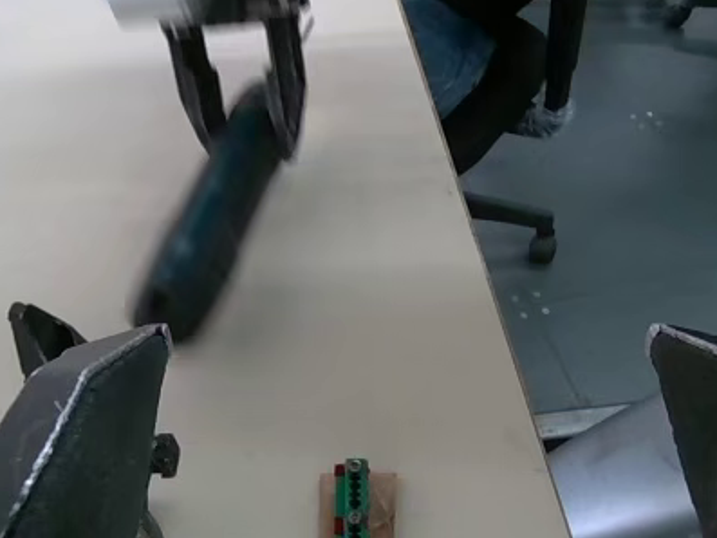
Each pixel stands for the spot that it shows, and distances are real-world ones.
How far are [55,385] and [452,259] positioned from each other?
0.28 meters

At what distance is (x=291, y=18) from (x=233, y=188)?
0.265 ft

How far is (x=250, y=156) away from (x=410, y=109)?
0.13 metres

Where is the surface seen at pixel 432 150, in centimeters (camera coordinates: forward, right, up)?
(40.7, 4.2, 6.7)

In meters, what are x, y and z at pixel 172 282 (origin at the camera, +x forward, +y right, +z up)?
(0.301, -0.080, -0.006)

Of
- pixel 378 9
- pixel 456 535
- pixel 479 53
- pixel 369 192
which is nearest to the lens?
pixel 456 535

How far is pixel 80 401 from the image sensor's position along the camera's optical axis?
0.07 m

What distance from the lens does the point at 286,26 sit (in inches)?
12.64

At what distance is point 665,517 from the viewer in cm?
42.6

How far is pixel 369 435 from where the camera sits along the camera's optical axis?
0.929 ft

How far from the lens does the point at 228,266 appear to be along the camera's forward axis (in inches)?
12.95

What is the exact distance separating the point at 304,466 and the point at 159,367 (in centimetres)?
18.8

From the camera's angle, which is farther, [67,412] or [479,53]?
[479,53]

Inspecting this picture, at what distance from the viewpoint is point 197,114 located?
1.175 feet

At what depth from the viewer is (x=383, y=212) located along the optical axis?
37.3cm

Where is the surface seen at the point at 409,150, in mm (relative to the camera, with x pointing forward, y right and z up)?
(409, 28, 68)

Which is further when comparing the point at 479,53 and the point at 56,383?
the point at 479,53

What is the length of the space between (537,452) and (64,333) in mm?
177

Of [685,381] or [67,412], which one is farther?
[685,381]

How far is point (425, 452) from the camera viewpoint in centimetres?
27.6

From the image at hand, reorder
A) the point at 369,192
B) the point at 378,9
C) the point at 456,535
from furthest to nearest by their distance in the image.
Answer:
the point at 378,9
the point at 369,192
the point at 456,535

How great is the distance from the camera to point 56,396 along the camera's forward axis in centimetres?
7.3

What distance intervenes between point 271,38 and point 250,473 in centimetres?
19.2
